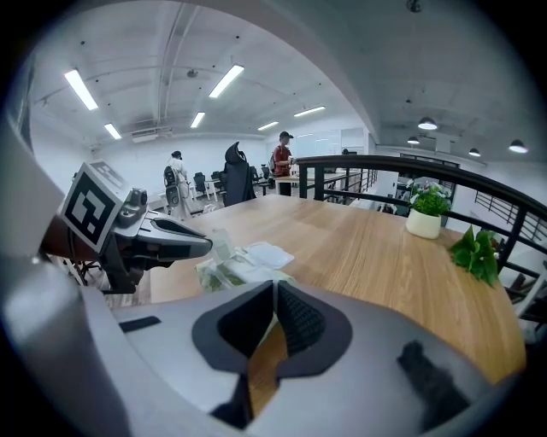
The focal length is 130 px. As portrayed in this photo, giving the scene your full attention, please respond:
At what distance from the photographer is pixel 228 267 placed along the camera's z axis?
185mm

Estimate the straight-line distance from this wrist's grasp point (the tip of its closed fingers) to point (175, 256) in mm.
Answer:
124

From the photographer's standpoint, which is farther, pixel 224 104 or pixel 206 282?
pixel 224 104

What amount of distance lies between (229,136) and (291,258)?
21.414 feet

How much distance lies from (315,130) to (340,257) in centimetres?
569.6

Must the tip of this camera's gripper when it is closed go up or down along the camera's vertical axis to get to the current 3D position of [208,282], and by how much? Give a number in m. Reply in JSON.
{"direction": "down", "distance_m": 0.045}

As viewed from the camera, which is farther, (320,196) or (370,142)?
(370,142)

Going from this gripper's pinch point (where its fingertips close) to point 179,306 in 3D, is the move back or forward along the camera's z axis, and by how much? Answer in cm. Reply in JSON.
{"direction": "back", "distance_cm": 5.5}

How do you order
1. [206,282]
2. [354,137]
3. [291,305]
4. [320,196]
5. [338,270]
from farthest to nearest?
[354,137], [320,196], [338,270], [206,282], [291,305]

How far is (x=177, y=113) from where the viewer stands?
10.641ft

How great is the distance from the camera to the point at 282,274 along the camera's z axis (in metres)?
0.182

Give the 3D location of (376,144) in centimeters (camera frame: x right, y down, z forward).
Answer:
(422.3, -313.2, 417.7)

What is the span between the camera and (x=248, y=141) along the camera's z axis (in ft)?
17.154

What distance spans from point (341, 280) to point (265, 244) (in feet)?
0.558

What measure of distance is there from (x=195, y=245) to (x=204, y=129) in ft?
20.653

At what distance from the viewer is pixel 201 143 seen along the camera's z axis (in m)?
4.515

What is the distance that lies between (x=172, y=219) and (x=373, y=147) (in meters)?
6.117

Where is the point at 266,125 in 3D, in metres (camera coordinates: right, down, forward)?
(-0.426, -4.180, 4.997)

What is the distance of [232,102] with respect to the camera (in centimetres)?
343.8

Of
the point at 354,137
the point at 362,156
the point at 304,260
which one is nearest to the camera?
the point at 304,260

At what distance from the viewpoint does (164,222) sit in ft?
0.524

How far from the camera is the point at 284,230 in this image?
1.411 ft

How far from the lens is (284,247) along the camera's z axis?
1.135 feet

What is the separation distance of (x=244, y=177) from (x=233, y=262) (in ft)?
2.688

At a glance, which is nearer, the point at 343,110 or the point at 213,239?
the point at 213,239

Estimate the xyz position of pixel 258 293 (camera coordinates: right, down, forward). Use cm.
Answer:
(-1.2, 5.3, 8.4)

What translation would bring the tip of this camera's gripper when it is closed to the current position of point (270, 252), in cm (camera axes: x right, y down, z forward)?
(-0.3, 1.0, 13.3)
